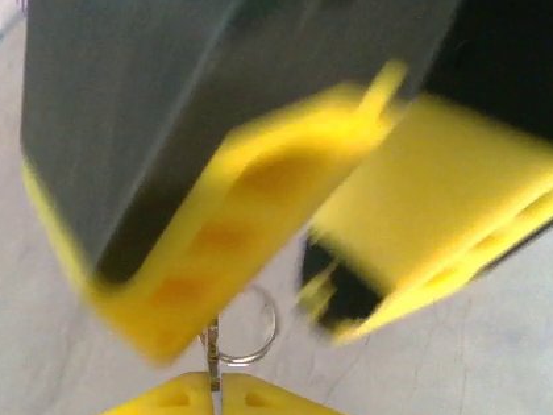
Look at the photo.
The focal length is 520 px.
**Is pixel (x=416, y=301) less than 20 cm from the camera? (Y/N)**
Y

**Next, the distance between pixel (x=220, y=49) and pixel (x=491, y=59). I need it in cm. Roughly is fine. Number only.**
7

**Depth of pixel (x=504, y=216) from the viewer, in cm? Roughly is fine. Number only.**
9

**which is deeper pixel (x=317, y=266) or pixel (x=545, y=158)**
pixel (x=317, y=266)

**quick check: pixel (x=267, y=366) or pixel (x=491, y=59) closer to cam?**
pixel (x=491, y=59)

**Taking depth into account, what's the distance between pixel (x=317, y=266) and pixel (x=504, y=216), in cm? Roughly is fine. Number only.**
4

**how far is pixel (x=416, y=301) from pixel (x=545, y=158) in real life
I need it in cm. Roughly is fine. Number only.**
4

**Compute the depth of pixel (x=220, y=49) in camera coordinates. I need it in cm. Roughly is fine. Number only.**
4

